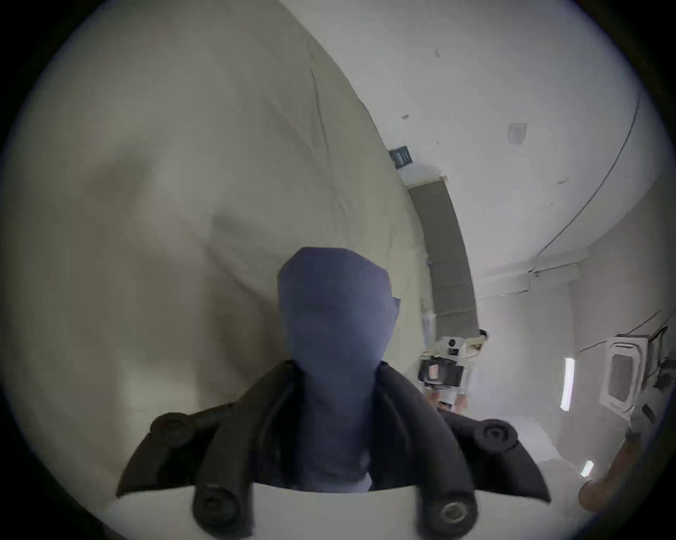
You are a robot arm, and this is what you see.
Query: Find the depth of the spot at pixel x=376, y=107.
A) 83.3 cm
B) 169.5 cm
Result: A
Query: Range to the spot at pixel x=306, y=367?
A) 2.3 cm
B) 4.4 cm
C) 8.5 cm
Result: C
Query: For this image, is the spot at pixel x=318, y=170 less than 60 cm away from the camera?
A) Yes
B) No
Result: A
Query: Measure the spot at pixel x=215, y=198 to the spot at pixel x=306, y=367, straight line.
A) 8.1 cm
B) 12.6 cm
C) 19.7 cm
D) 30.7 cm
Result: B
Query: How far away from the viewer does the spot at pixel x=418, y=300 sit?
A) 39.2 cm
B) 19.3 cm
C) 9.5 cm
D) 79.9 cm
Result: D
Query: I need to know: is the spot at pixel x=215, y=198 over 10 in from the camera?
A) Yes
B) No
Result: B
